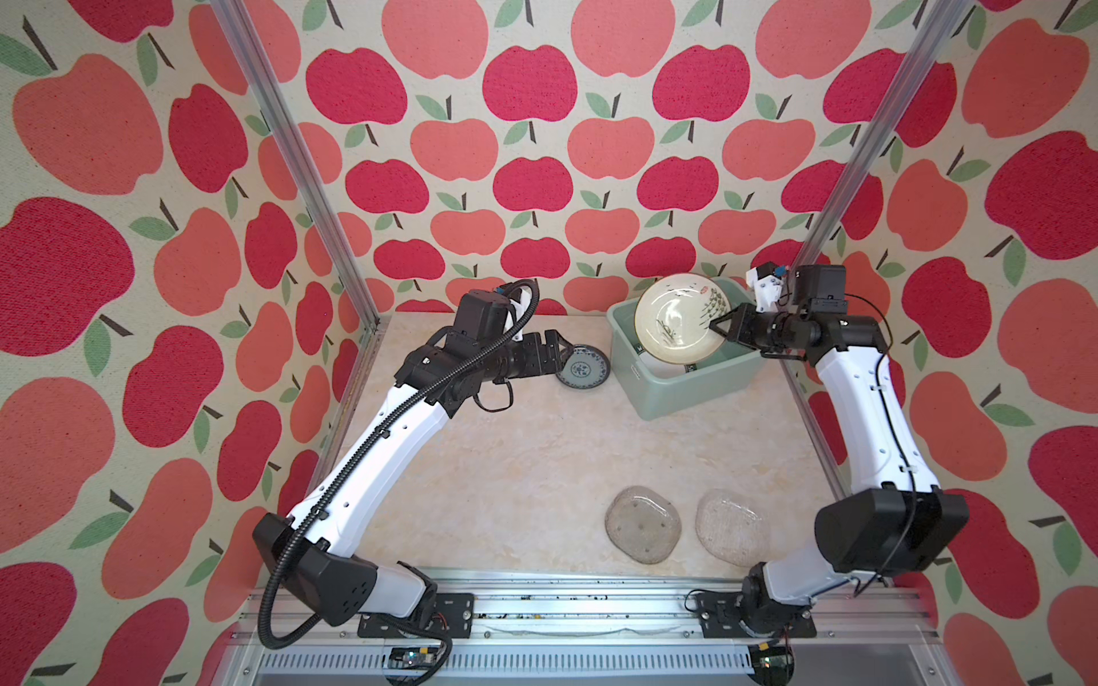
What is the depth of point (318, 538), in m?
0.400
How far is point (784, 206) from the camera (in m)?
1.008
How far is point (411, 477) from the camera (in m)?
0.924
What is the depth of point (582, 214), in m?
1.024
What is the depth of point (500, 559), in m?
0.822
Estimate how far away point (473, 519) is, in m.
0.867
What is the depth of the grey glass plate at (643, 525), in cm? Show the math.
True span ~ 14.6 cm
Edges: (618, 550), (668, 500)
Span in the image = sqrt((668 - 618)**2 + (550 - 500)**2) = 71 px
Focal length ~ 420 px
Depth = focal length * true span / span in the image = 420 * 14.6 / 71 = 86.4 cm
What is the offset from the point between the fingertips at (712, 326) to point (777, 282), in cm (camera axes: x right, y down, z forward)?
7.7, -6.7, -8.5
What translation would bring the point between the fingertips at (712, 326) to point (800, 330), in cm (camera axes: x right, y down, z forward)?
3.7, 2.3, -21.6
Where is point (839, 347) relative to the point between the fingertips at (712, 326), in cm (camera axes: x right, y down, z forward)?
5.3, 4.8, -26.9
